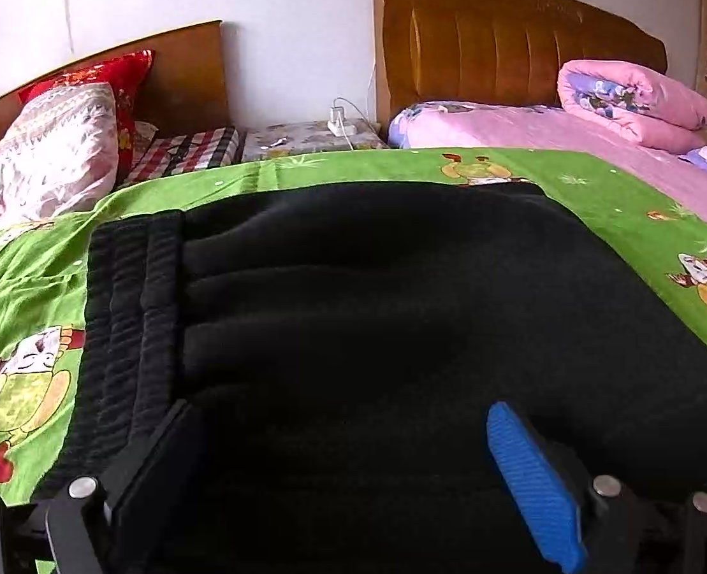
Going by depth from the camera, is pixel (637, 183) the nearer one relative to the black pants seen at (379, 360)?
Nope

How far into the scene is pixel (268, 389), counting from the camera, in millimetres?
128

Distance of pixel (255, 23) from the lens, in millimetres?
1275

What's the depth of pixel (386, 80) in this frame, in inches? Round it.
56

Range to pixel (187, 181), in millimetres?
485

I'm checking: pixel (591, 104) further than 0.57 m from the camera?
Yep

